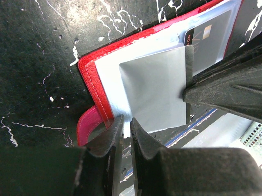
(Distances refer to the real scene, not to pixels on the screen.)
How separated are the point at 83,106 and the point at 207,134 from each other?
0.343 meters

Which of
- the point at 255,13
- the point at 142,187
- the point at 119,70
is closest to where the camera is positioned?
the point at 142,187

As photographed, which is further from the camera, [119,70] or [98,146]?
[119,70]

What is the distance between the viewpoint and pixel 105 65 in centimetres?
10.7

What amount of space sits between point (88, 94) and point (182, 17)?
9.1 cm

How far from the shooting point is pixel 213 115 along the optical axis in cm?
31.1

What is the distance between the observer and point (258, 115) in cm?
12.4

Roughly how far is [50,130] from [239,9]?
21.4 cm

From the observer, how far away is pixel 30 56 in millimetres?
84

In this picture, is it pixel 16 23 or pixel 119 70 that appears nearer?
pixel 16 23

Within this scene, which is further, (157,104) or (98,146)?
(157,104)

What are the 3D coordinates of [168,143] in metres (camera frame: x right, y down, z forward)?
(0.066, 0.075, 0.267)

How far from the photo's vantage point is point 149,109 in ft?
0.475

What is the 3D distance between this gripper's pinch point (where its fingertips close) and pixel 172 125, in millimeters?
49

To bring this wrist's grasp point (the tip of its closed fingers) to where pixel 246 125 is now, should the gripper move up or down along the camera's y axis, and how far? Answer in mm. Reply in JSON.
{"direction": "down", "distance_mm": 85}

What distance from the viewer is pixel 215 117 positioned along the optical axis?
0.328m

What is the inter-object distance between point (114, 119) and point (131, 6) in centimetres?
8.6

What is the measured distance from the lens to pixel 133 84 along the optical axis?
0.414 ft

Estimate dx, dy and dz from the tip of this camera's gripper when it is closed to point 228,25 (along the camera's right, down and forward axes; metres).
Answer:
(0.098, -0.090, 0.003)

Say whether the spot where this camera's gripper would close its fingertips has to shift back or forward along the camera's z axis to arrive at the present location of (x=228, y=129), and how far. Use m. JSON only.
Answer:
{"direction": "forward", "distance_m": 0.336}

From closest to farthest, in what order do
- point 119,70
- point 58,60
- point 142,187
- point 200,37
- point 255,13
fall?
point 142,187 → point 58,60 → point 119,70 → point 200,37 → point 255,13

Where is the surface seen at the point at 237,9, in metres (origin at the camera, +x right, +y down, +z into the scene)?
(0.102, -0.084, 0.148)

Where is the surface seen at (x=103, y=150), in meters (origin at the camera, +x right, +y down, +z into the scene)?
(-0.011, 0.023, 0.072)

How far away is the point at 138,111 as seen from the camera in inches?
5.69

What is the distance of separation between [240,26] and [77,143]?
221mm

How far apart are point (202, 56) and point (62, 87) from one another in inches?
5.14

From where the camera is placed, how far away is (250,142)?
2.358ft
